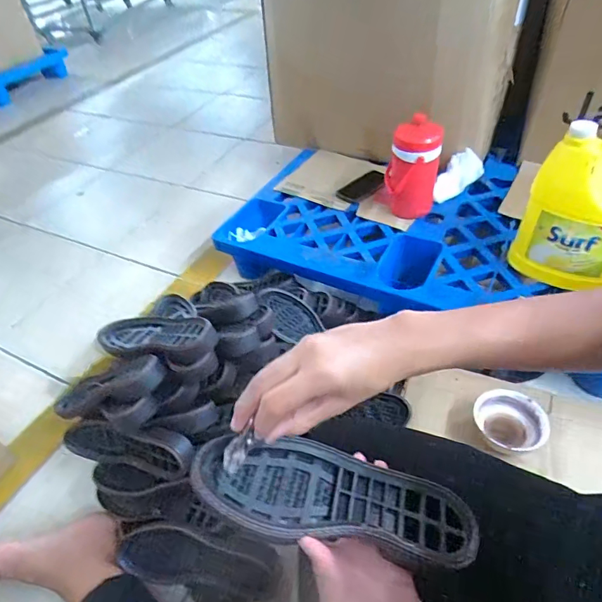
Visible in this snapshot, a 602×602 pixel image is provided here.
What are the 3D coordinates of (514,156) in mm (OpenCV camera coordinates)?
(616, -417, 1237)

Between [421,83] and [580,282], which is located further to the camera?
[421,83]

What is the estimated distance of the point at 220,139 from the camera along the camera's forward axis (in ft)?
6.069

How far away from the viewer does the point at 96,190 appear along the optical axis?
5.650ft

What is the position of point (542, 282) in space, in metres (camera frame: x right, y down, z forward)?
(0.503, -0.038, 0.892)

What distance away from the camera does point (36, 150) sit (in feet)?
6.878

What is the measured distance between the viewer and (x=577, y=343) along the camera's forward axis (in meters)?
0.360

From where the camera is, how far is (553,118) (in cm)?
108.3

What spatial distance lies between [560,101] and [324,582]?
1183 mm

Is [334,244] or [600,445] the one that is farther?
[334,244]

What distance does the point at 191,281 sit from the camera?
1.220 m

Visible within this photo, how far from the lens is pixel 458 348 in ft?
1.171

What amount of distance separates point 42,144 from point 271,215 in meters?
1.570

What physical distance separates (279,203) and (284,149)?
537mm

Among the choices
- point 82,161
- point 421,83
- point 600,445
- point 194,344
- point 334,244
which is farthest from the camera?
point 82,161

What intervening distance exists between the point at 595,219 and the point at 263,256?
689 mm

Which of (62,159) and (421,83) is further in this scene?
(62,159)

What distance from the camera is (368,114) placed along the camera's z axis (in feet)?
4.673

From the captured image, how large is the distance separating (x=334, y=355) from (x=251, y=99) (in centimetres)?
211.9

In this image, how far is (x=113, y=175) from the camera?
175.8 cm

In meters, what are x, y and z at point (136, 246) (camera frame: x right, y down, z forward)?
(-0.526, -0.175, 1.372)

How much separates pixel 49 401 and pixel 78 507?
0.263m

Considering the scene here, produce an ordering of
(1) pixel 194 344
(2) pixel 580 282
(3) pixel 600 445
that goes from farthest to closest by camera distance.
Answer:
(2) pixel 580 282, (3) pixel 600 445, (1) pixel 194 344
